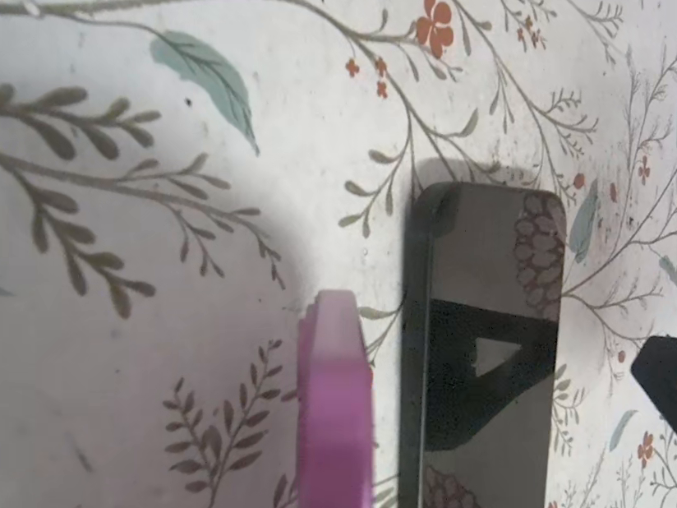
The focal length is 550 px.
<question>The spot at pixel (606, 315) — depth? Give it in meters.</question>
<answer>Looking through the camera, the spot at pixel (606, 315) is about 0.241 meters away.</answer>
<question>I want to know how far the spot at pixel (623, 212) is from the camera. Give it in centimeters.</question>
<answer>The depth of the spot at pixel (623, 212) is 24.6 centimeters.</answer>
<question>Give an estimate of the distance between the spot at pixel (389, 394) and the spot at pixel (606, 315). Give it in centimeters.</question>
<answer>The distance of the spot at pixel (389, 394) from the spot at pixel (606, 315) is about 13.9 centimeters.</answer>
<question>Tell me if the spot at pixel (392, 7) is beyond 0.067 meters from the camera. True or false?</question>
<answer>true</answer>
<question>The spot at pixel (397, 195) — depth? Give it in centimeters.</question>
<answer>The spot at pixel (397, 195) appears at a camera distance of 15.1 centimeters.</answer>
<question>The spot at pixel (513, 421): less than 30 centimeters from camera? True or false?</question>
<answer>true</answer>
